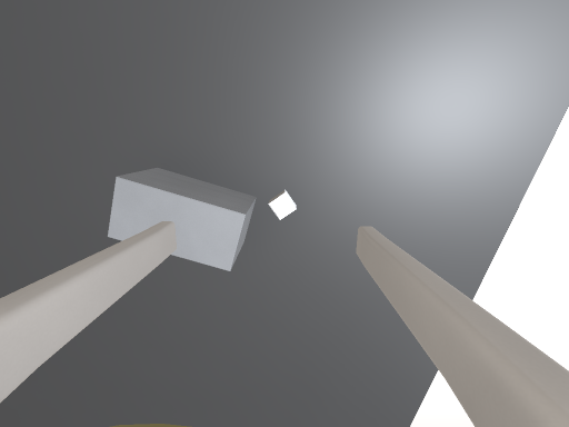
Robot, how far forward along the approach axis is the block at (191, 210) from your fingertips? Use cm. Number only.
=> 3.4
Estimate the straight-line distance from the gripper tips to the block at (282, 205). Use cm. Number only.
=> 7.8
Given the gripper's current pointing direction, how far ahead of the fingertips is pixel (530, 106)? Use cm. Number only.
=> 9.3
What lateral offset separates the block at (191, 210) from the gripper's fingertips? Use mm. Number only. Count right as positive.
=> -53
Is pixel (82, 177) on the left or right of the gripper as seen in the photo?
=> left
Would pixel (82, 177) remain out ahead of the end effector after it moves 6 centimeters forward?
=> yes
